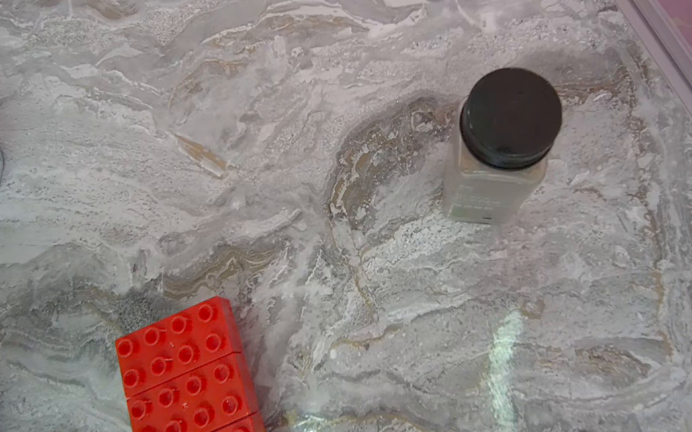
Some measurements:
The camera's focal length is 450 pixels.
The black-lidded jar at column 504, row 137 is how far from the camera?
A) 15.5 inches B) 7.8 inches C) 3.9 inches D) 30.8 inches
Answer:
B
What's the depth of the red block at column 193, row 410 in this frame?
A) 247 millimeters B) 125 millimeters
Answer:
A
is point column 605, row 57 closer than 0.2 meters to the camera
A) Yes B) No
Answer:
B
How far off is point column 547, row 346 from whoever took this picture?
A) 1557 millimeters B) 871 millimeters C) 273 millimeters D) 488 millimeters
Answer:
C
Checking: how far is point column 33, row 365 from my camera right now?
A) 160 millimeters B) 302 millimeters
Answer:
B
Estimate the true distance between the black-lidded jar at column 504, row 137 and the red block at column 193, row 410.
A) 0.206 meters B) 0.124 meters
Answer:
A
